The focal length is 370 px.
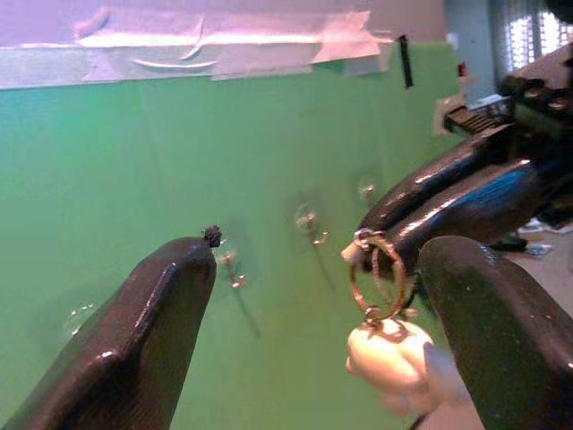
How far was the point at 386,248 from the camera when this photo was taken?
110mm

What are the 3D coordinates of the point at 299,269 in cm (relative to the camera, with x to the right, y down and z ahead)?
(0.8, 5.0, 33.1)

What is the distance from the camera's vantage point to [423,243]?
0.358ft

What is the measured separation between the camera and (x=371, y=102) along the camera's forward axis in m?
0.389

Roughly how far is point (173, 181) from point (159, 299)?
0.663ft

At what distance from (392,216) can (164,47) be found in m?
0.213

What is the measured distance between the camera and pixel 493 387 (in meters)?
0.070

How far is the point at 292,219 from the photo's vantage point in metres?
0.324

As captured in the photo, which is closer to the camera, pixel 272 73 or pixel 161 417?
pixel 161 417

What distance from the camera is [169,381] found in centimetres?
7.0

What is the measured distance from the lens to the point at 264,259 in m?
0.307

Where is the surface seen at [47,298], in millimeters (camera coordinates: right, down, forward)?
(-142, 50, 211)

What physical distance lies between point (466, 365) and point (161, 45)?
0.260 metres

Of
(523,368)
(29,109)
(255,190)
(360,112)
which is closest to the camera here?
(523,368)

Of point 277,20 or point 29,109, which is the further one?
point 277,20

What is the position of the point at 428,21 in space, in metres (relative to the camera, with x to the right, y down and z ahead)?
(0.177, -0.246, 0.465)

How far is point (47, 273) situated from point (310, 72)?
0.262m

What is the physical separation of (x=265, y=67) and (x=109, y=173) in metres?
0.153

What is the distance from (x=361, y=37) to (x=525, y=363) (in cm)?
38.0

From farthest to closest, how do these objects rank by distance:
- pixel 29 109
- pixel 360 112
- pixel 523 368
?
pixel 360 112, pixel 29 109, pixel 523 368

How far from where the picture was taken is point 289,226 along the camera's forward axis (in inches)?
12.71

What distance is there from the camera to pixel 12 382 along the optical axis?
201 millimetres

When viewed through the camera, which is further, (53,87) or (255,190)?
(255,190)
